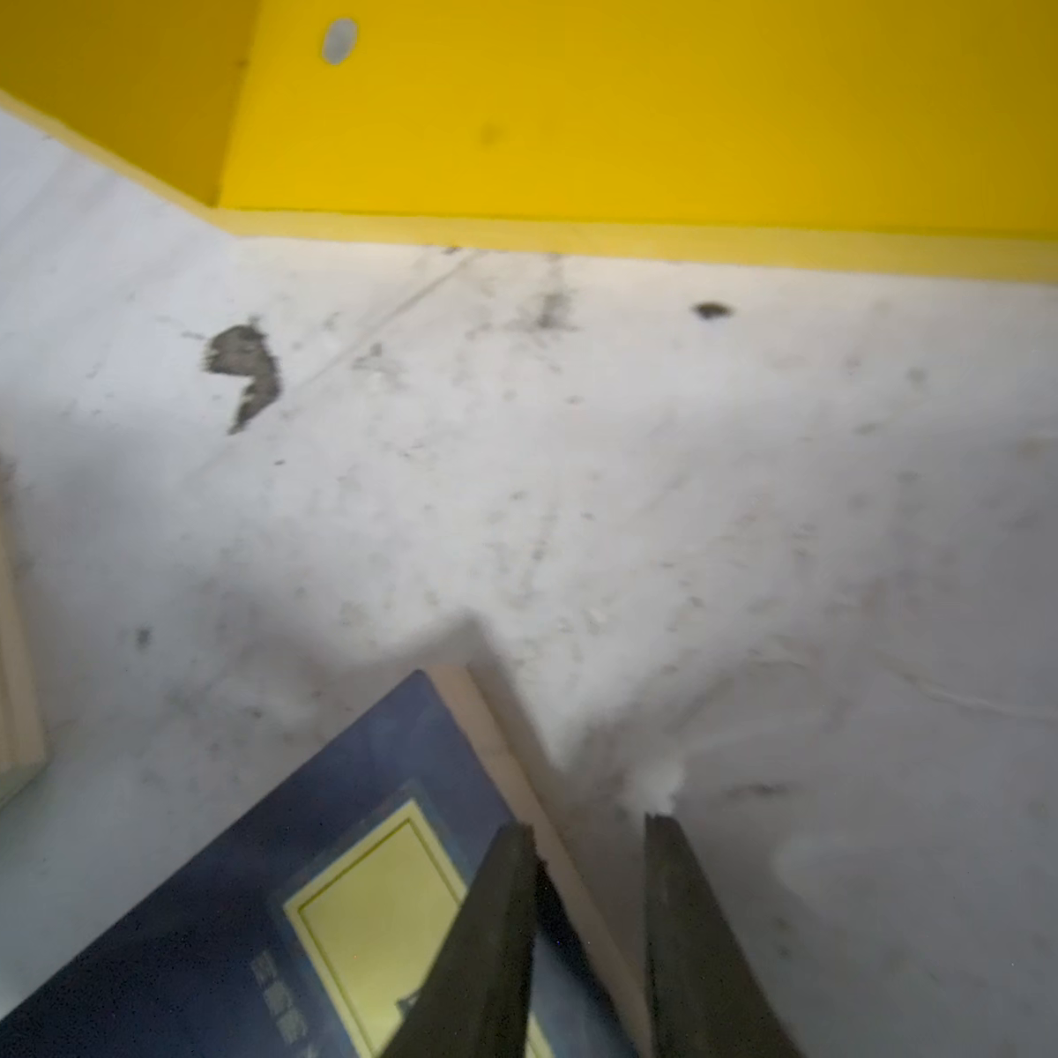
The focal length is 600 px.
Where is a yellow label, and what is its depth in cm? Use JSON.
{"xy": [373, 916], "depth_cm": 9.9}
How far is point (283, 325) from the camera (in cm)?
14.7
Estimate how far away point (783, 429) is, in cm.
9.6
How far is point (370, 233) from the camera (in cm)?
13.1
